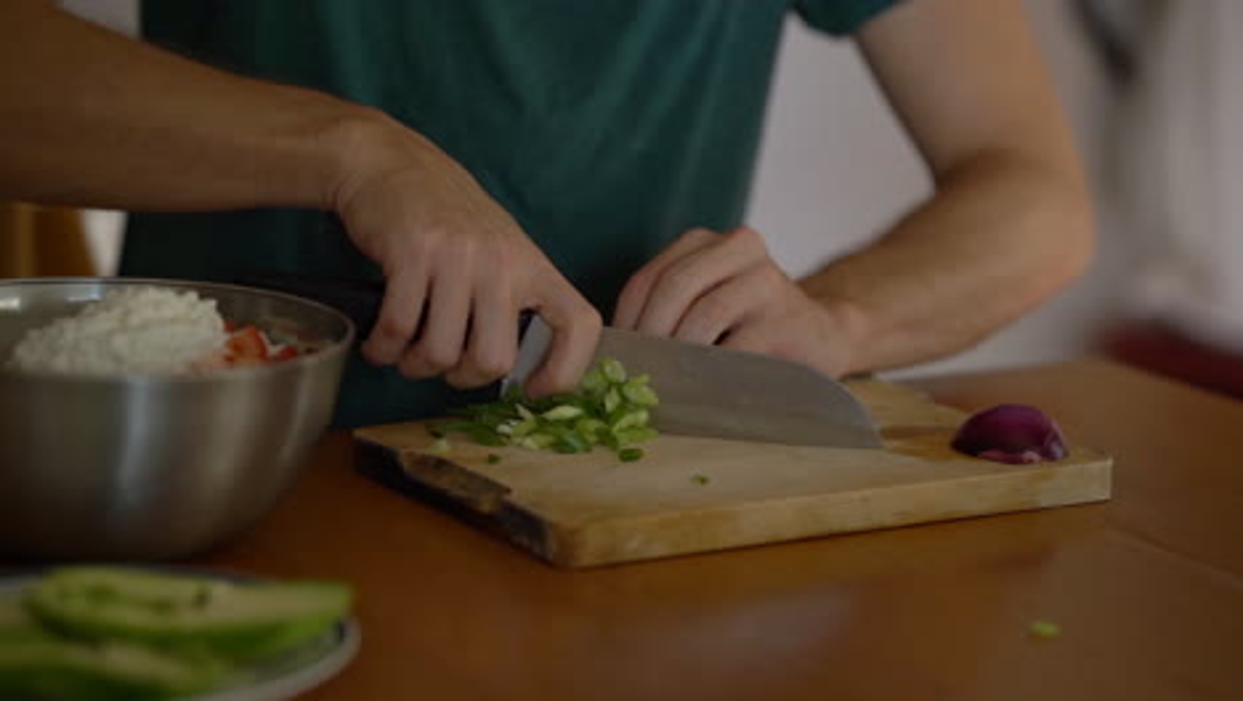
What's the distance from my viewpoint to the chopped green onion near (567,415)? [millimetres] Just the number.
1158
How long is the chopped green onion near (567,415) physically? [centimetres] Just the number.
11.0
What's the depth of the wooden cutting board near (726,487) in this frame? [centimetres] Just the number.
109.4
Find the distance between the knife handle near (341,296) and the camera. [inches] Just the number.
44.2
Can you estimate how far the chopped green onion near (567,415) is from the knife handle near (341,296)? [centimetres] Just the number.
12.4
